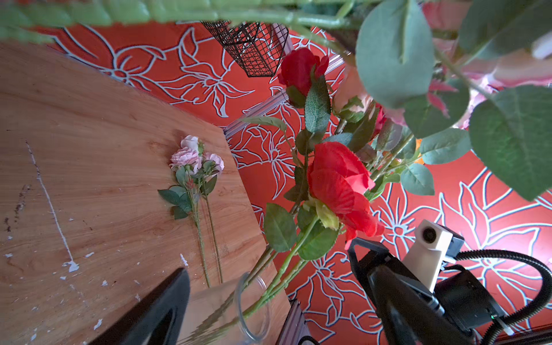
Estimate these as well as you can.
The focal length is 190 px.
In 3D, how far are the fingertips from the pink flower at x=185, y=157? A rough figure will do. Answer: 18in.
